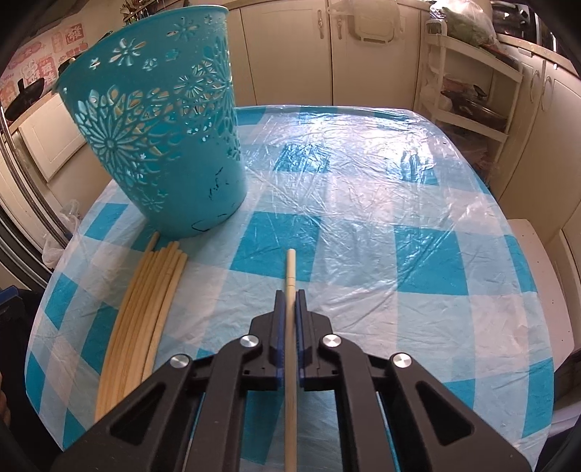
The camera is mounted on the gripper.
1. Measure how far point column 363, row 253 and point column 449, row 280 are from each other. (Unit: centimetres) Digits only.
6.5
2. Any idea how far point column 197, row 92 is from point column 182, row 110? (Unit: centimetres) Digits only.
1.4
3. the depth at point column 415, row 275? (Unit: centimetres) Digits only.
12.8
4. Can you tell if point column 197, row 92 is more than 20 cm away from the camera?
no
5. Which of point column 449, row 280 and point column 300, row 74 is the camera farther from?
point column 300, row 74
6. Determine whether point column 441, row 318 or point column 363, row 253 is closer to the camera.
point column 441, row 318
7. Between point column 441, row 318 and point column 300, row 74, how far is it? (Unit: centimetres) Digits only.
102.4
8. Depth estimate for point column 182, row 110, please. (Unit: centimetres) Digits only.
9.9
